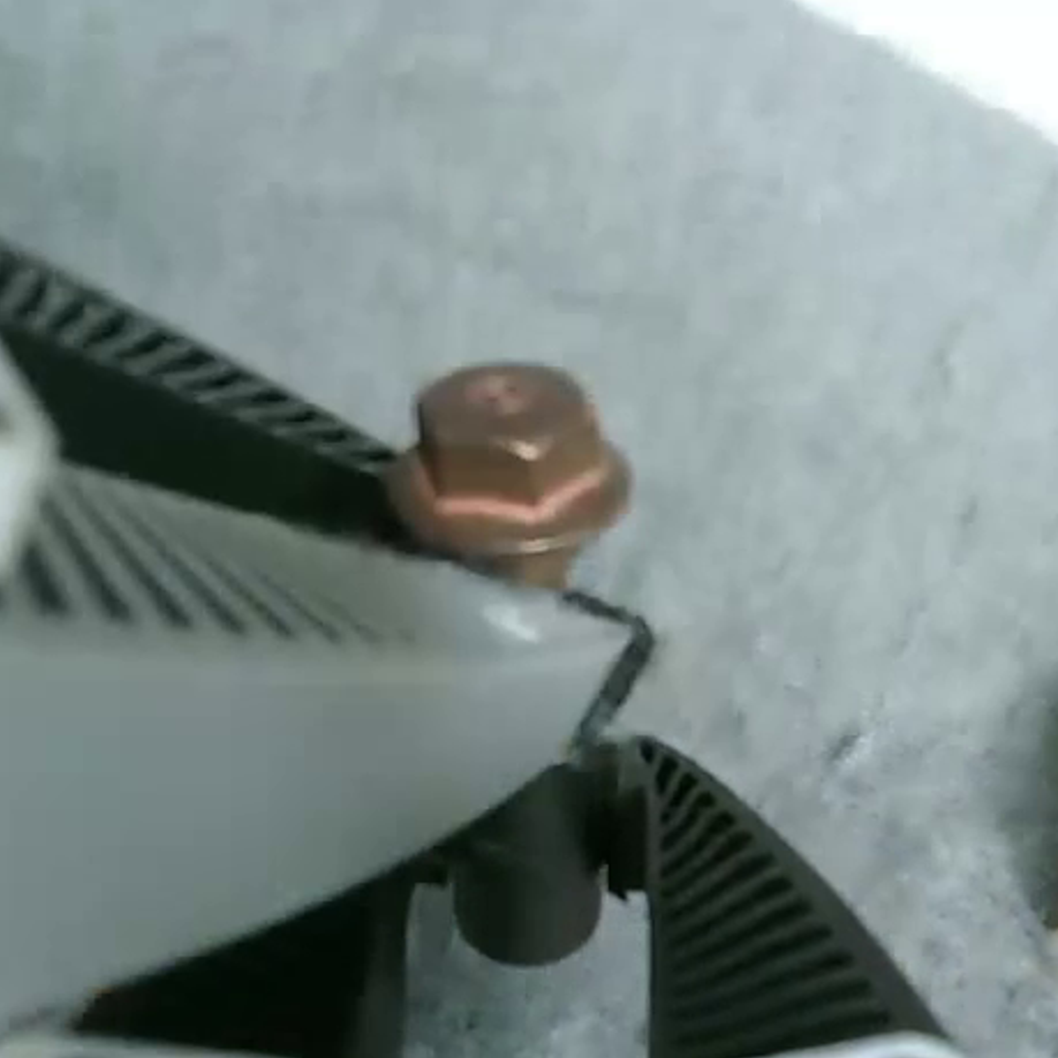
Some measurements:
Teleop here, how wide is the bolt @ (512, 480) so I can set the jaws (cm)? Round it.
2
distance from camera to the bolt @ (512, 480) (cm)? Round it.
9
